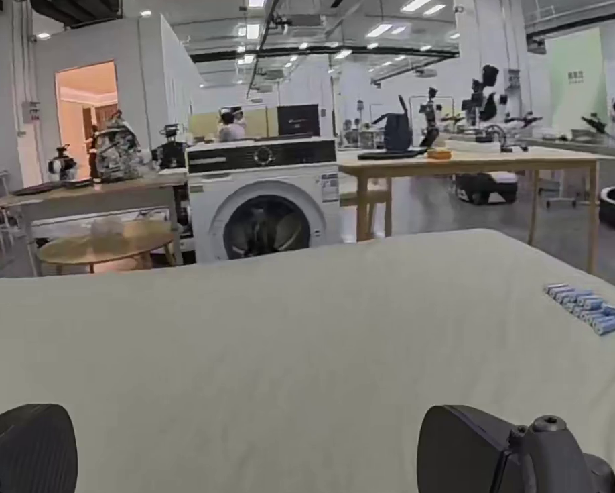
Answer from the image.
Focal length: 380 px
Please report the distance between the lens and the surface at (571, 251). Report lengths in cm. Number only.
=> 257.9
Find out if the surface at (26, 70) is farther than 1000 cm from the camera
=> no
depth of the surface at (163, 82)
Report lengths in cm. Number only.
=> 560.9
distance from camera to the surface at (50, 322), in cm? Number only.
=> 63.7
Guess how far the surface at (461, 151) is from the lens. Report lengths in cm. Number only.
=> 174.7
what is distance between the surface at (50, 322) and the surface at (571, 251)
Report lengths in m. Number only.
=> 3.250
